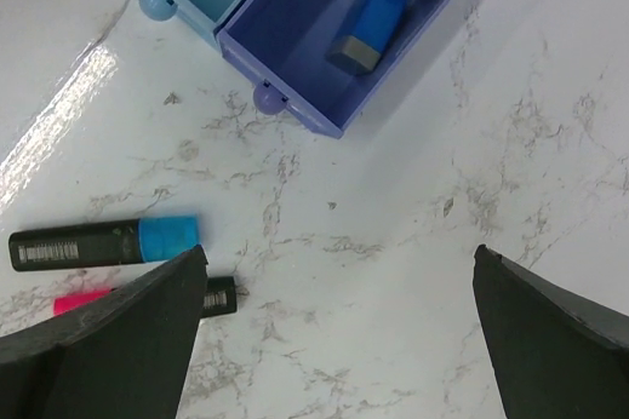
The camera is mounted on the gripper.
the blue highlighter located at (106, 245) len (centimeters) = 10.6
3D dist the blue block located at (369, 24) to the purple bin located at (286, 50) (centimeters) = 6.1
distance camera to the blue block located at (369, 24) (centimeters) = 25.5
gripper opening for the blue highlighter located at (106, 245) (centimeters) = 2.6
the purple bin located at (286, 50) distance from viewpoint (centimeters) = 29.1
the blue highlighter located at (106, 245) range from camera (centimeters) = 27.5
